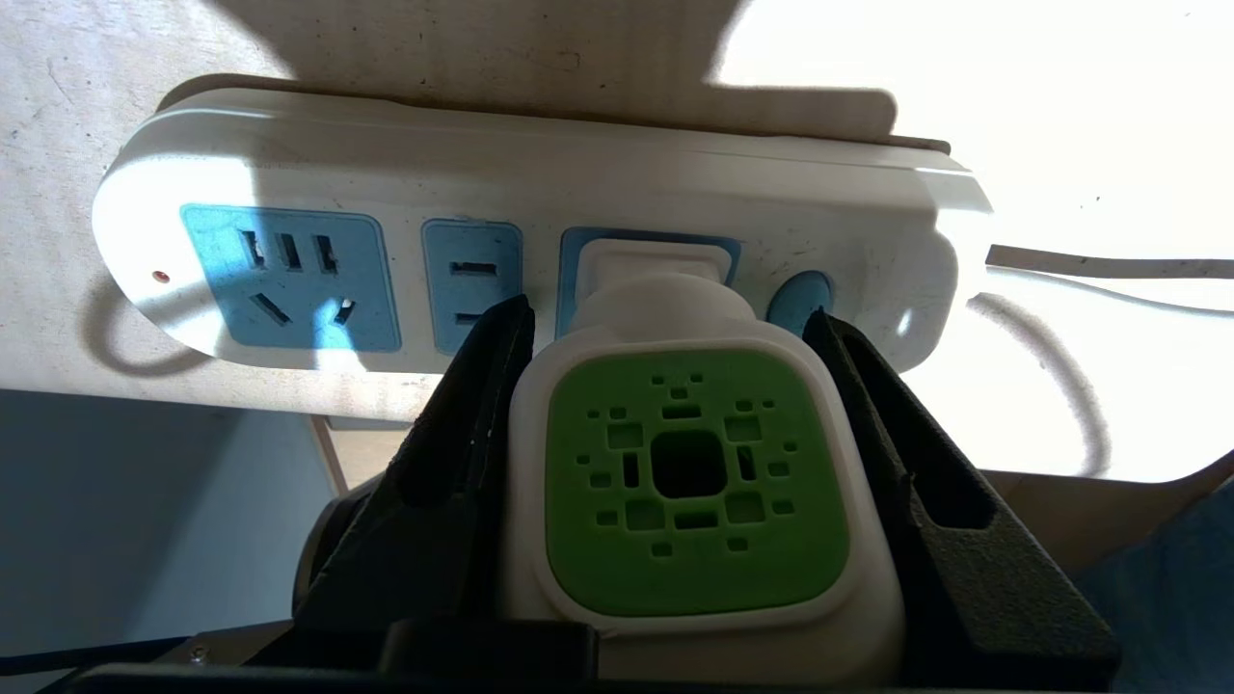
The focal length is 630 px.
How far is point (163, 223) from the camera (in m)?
0.122
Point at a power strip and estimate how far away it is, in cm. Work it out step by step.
Pixel: (323, 225)
Opposite edges: (93, 214), (973, 287)
Size in the image = √((973 - 93)² + (287 - 214)²) = 883 px
Real size ≈ 17.9 cm
Depth = focal length × real size / size in the image = 630 × 17.9 / 883 = 12.8 cm
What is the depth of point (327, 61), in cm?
12.0
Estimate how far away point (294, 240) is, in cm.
12.5
